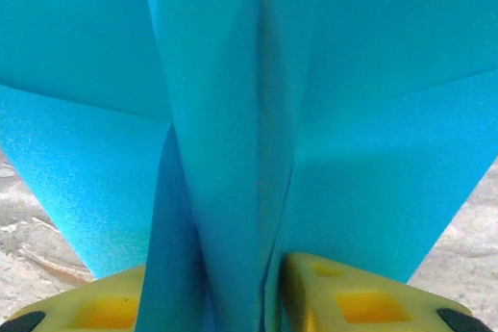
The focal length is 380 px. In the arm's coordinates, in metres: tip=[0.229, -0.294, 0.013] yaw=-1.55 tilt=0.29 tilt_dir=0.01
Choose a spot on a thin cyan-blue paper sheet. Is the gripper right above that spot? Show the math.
Thin cyan-blue paper sheet: at (244, 83)
Going straight down, the gripper lands at: (238, 273)
Offset right in the picture ≈ 0.000 m
Offset up in the picture ≈ 0.047 m
Picture right, in the arm's axes = (cos(yaw), sin(yaw)) = (cos(-1.55), sin(-1.55)) = (0.021, -1.000)
Picture up, in the arm's axes = (-sin(yaw), cos(yaw)) = (1.000, 0.021)
Move = offset right × picture right + offset up × picture up = 0.000 × (0.021, -1.000) + 0.047 × (1.000, 0.021) = (0.047, 0.001) m
New position = tip + move = (0.229, -0.294) + (0.047, 0.001) = (0.276, -0.293) m
Distance to move = √(0.047² + 0.001²) = 0.047 m
Lined up (within 0.02 m)? 0.047 ≥ 0.02, so no
